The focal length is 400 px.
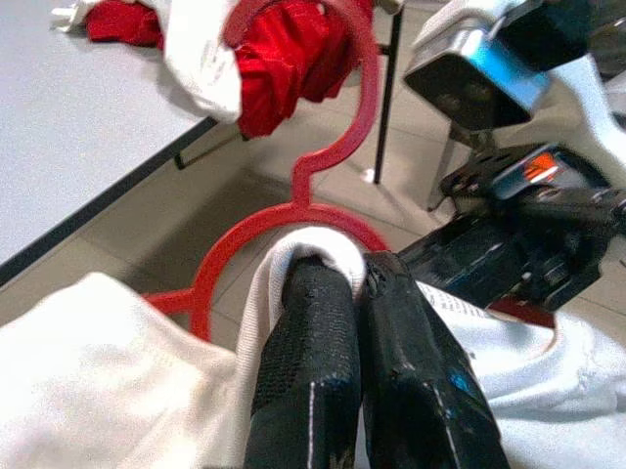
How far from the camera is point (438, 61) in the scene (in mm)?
119

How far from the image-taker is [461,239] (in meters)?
0.147

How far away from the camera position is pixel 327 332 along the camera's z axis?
0.211 feet

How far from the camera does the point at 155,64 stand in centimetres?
50.8

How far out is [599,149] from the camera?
5.39 inches

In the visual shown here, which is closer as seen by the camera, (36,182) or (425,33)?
(425,33)

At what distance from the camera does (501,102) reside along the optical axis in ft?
0.386

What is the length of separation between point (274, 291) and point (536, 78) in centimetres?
10.0

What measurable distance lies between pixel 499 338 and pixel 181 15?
1.611 feet

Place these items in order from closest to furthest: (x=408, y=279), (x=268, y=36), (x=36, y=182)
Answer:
(x=408, y=279) < (x=36, y=182) < (x=268, y=36)

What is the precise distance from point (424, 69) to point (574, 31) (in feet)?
0.132

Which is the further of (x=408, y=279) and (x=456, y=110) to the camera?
(x=456, y=110)

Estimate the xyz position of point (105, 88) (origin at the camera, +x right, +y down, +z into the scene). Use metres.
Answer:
(-0.250, -0.184, 0.470)

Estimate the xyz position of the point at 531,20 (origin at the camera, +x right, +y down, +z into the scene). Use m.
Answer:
(0.058, -0.059, 0.104)

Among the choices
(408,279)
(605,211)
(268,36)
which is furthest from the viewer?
(268,36)

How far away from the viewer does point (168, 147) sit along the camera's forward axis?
0.397m

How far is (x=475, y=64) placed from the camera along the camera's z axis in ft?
0.366

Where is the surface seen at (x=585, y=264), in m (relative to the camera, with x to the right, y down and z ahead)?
(0.093, 0.007, 0.135)

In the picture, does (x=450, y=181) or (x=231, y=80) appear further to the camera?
(x=231, y=80)

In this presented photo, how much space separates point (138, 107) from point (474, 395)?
472mm

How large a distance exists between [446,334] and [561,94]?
0.107m

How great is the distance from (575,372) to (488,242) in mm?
48

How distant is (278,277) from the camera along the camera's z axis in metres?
0.088
